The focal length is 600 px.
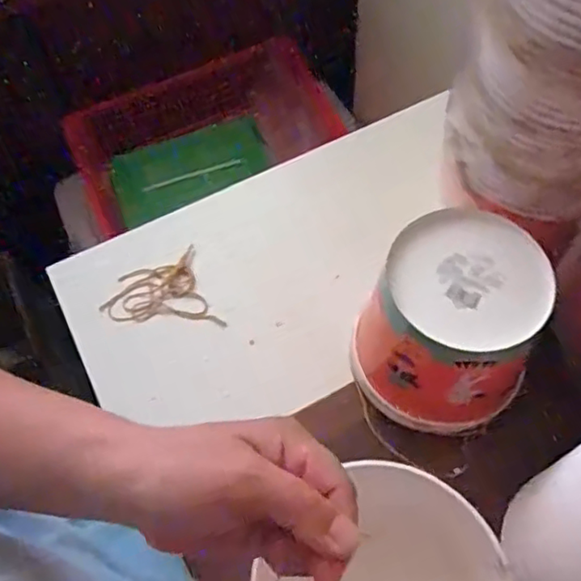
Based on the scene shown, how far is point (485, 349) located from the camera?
1.447ft

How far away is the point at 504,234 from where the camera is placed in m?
0.49

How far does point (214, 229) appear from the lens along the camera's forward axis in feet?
2.27

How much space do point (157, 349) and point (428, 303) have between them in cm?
29.5

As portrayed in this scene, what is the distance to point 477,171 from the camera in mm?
525

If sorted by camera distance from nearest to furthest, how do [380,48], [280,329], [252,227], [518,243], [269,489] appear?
1. [269,489]
2. [518,243]
3. [280,329]
4. [252,227]
5. [380,48]

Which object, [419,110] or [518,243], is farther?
[419,110]

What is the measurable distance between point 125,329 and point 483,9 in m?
0.45

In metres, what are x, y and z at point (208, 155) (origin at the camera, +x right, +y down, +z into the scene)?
(-0.145, -0.238, 1.054)

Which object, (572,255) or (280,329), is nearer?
(572,255)

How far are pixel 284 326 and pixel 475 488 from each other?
24.0 centimetres

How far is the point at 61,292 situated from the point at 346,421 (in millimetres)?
334

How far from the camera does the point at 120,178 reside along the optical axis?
107.2 centimetres

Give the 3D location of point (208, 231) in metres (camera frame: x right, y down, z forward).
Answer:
(-0.095, -0.068, 0.689)

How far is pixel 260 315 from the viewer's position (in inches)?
25.03

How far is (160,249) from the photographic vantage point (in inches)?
26.60

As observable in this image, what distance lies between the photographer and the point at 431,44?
4.604 ft

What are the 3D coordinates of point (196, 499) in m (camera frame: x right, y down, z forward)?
(-0.040, 0.088, 0.251)

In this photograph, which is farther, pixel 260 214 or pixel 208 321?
pixel 260 214

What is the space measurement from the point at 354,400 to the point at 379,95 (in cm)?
110.5

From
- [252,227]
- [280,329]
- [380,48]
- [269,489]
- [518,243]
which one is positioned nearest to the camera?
[269,489]

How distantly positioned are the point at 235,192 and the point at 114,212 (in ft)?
1.56

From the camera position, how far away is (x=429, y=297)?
47.4 centimetres
